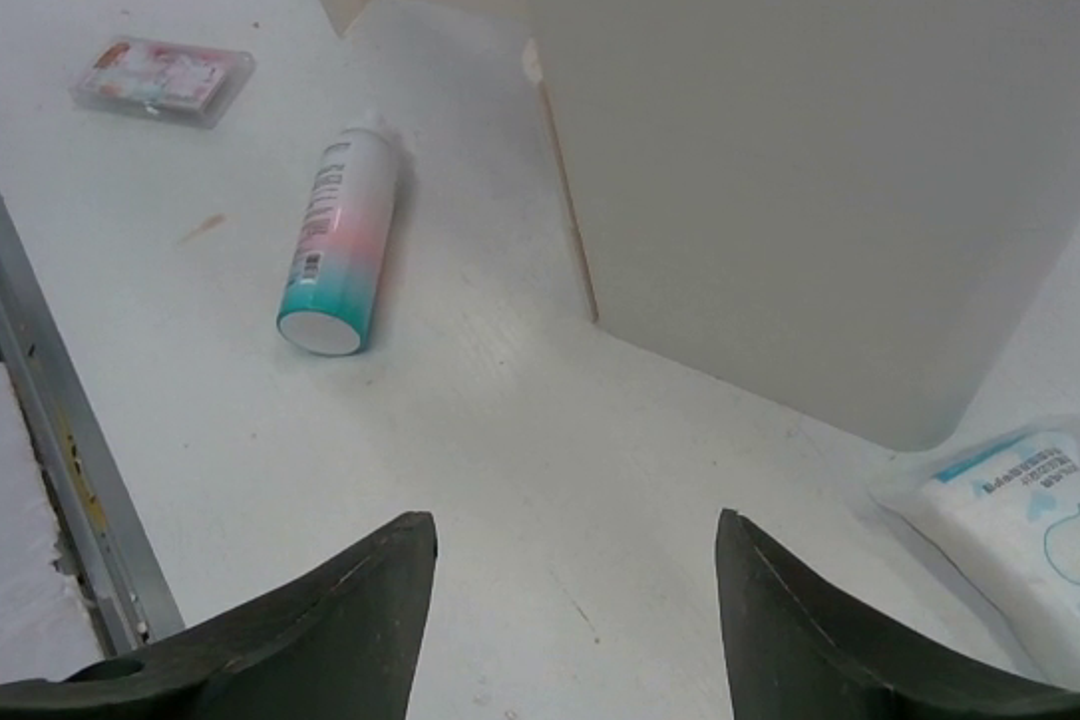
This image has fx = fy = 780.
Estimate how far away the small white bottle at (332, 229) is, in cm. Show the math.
Real size ~ 4.3 cm
Edges: (302, 223), (386, 240)
Size in pixels = sqrt((386 - 302)**2 + (240 - 223)**2) = 86 px
Depth = focal length * real size / size in pixels = 780 * 4.3 / 86 = 39.0 cm
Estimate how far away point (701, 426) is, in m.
0.378
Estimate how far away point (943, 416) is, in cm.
33.0
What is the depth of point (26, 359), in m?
0.460
